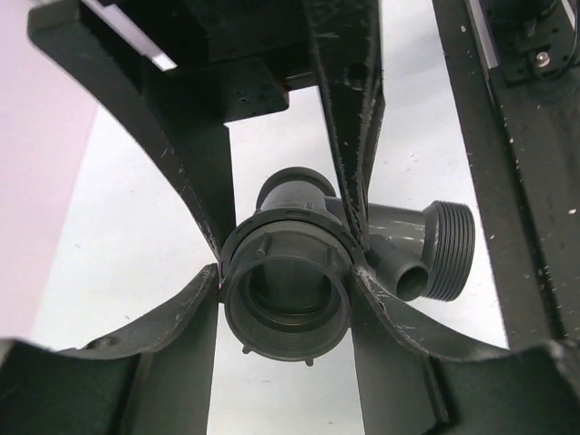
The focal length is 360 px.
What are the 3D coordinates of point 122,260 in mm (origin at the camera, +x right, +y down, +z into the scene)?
(-267, 69, 566)

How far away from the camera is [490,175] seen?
1.182 feet

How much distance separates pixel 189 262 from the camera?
49.8 cm

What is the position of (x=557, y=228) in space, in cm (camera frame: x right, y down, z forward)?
(23.9, 1.0, 31.2)

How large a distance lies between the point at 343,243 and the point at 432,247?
61mm

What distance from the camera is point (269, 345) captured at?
0.16 m

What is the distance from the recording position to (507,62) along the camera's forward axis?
0.38 m

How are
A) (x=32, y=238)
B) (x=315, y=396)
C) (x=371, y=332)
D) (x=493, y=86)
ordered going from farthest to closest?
(x=32, y=238), (x=493, y=86), (x=315, y=396), (x=371, y=332)

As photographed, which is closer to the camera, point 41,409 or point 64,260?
point 41,409

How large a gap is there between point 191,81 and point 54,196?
662 millimetres

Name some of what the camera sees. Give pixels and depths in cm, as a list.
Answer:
- small spout [404,272]: 17.7 cm

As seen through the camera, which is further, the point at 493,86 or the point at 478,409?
the point at 493,86

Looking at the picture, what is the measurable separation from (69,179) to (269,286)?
70.8 cm

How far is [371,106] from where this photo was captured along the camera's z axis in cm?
13.2

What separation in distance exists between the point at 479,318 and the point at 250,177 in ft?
1.09

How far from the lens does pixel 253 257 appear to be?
14.8 cm

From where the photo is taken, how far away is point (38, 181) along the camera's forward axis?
66.1 centimetres

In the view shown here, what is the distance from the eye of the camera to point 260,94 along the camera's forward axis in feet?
0.57
